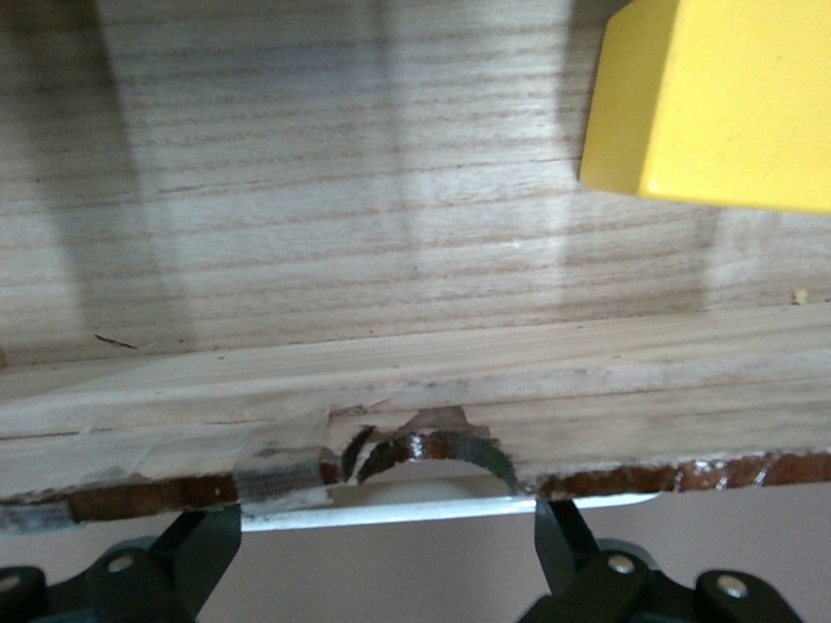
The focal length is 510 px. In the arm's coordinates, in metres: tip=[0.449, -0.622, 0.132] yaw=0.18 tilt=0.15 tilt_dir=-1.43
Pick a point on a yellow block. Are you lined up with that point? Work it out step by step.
Yellow block: at (710, 104)
Going straight down, the gripper lands at: (387, 507)
Error right in the picture ≈ 0.077 m
Error up in the picture ≈ 0.117 m
Picture right, in the arm's axes = (cos(yaw), sin(yaw)) = (cos(0.18), sin(0.18)) = (0.984, 0.179)
Picture up, in the arm's axes = (-sin(yaw), cos(yaw)) = (-0.179, 0.984)
Move = error right · picture right + error up · picture up = 0.077 · (0.984, 0.179) + 0.117 · (-0.179, 0.984) = (0.055, 0.129) m
New position = tip + move = (0.449, -0.622) + (0.055, 0.129) = (0.504, -0.493) m
Distance to move = √(0.055² + 0.129²) = 0.140 m
Lined up (within 0.02 m)? 0.140 ≥ 0.02, so no
